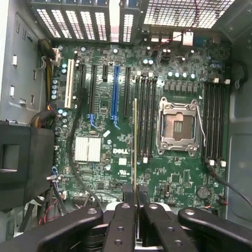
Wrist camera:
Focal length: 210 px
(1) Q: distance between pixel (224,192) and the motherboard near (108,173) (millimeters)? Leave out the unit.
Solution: 211
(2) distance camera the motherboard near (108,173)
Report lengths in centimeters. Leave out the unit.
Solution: 36.7
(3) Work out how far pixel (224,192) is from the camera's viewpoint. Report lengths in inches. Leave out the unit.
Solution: 14.8
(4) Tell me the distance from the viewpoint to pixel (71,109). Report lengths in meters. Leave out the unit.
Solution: 0.369
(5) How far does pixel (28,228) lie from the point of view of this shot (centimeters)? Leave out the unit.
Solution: 31.2
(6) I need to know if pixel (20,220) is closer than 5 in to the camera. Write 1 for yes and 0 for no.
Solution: 0
